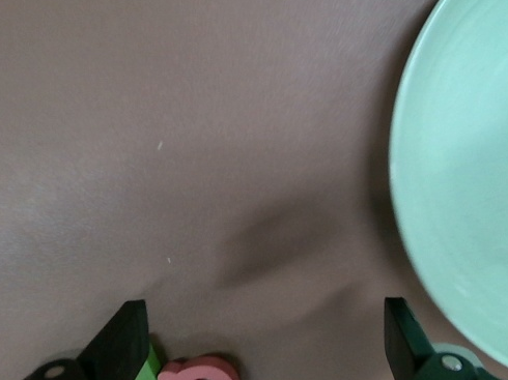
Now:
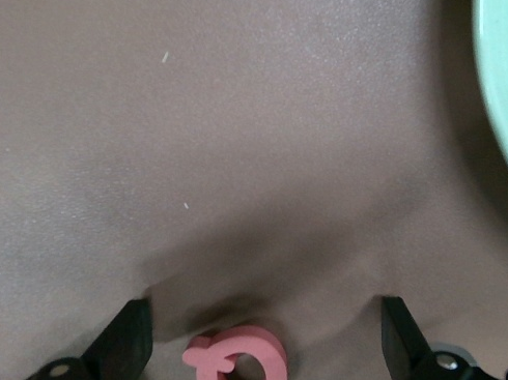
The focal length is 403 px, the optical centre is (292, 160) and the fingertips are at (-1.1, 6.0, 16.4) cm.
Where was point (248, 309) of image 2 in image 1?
[211, 343]
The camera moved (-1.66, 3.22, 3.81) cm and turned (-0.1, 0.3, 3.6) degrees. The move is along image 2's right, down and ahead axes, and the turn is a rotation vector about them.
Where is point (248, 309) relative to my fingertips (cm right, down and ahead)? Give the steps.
In image 1: (211, 343)
Lens distortion: small
With the camera's turn undone = (211, 343) rotated by (0.1, -0.3, -3.6) degrees = (221, 347)
Shift in y = 347 - 309 = 38 px
Pixels from centre = 347 - 160 = 187 px
Depth = (focal length · move down - pixels from centre · move ahead) / shift = (403 · 3.22 - 187 · 3.81) / 38 = (1297.66 - 712.47) / 38 = 585.19 / 38 = 15.4 cm
Right of the camera = (x - centre x) · depth / focal length = (248 - 292) · 15.4 / 403 = -1.7 cm
Down from the camera = (y - centre y) · depth / focal length = (309 - 160) · 15.4 / 403 = 5.7 cm
Offset = (right, down, depth) - fingertips = (-1.7, 5.7, 15.4) - (-1.1, 6.0, 16.4) = (-0.6, -0.3, -1.0) cm
Between the fingers? yes
